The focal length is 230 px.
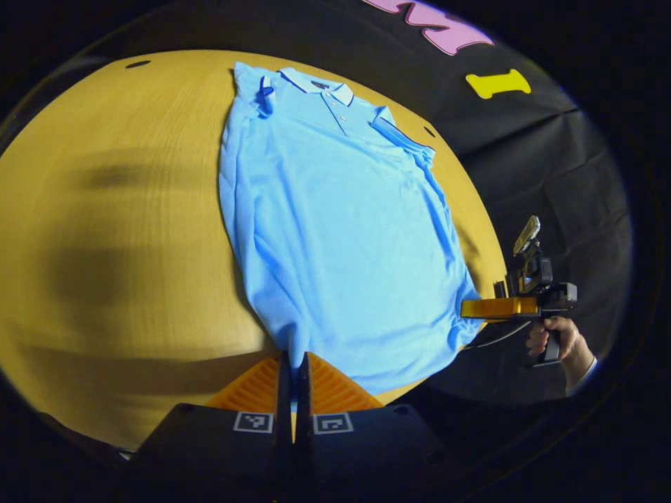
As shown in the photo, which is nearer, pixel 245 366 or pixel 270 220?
pixel 245 366

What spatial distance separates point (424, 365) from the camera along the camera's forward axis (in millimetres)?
215

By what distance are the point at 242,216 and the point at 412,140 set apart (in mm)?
356

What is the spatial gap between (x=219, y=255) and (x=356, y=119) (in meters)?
0.338

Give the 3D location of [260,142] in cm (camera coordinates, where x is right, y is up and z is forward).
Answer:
(-7.1, 12.7, 19.2)

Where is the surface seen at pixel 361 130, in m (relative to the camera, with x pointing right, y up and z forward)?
(0.051, 0.219, 0.311)

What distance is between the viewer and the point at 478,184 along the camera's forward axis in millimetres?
748

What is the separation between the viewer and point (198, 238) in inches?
5.24

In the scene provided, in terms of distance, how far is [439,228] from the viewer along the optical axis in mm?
320

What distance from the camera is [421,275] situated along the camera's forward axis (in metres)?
0.261

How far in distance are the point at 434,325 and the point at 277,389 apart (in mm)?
222

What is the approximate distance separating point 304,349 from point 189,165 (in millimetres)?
187

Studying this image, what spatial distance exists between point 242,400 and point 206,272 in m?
0.096

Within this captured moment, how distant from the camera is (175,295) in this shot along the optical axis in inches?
4.41

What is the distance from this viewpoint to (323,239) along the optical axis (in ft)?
0.632

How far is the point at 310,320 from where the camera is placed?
0.159m

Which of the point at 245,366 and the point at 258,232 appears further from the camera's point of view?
the point at 258,232

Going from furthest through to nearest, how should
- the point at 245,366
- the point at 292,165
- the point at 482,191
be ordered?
1. the point at 482,191
2. the point at 292,165
3. the point at 245,366

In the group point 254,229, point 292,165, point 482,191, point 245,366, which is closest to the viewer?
point 245,366

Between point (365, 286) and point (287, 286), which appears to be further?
point (365, 286)

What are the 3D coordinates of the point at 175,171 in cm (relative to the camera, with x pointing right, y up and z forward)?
(-12.6, 7.6, 13.5)

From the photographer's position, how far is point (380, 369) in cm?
18.1

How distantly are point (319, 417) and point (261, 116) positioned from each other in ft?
0.968
